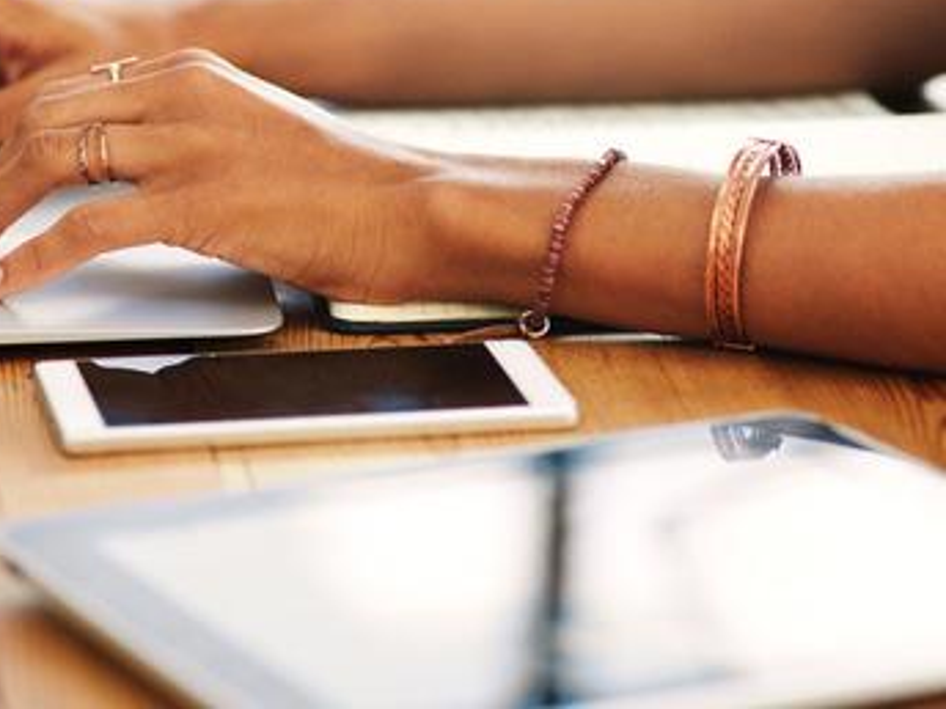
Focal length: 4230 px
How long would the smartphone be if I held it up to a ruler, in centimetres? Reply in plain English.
14 centimetres.

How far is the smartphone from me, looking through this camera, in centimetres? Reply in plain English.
Roughly 112 centimetres from the viewpoint.

